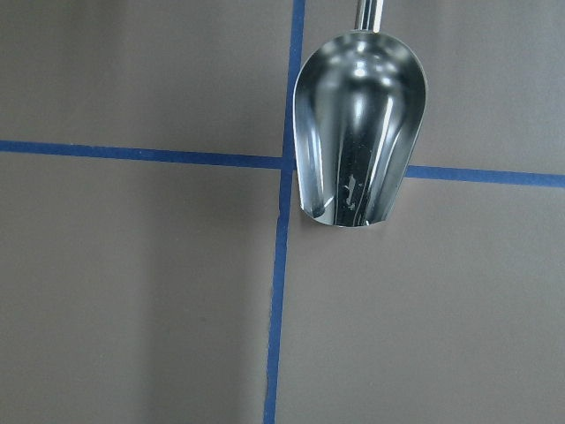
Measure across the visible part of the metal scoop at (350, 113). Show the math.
Physical span ≈ 9.9 cm
Endpoints: (292, 113), (423, 113)
Span in pixels = 423 - 292 = 131 px
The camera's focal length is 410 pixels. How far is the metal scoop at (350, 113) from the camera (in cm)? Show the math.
Distance from the camera = focal length · physical span / span in pixels = 410 · 9.9 / 131 = 31.0 cm
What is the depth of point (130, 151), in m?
0.35
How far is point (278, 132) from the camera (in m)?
0.34
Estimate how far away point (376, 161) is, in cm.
31.9
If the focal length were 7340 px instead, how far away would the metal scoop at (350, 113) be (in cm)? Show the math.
Distance from the camera = focal length · physical span / span in pixels = 7340 · 9.9 / 131 = 554.7 cm
